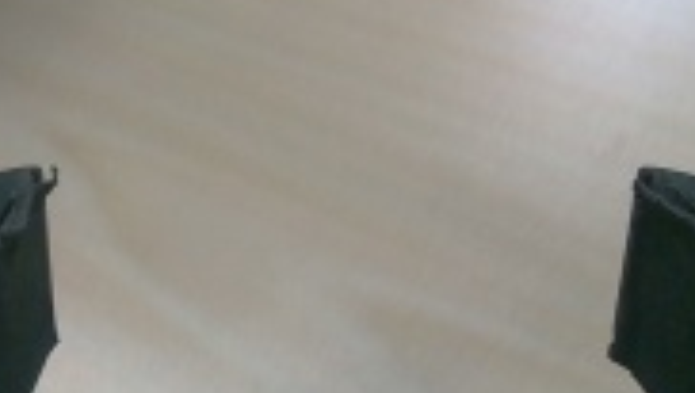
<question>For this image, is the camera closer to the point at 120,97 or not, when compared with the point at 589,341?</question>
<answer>No.</answer>
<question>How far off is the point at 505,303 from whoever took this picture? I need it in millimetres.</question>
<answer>173 mm.</answer>
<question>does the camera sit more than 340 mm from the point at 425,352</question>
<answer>No.</answer>
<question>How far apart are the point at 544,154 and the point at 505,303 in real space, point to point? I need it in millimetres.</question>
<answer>41 mm.</answer>
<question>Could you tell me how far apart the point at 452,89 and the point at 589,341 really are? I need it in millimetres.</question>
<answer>70 mm.</answer>
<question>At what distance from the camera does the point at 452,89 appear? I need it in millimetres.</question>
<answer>206 mm.</answer>
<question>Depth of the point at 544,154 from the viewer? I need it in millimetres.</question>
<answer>195 mm.</answer>
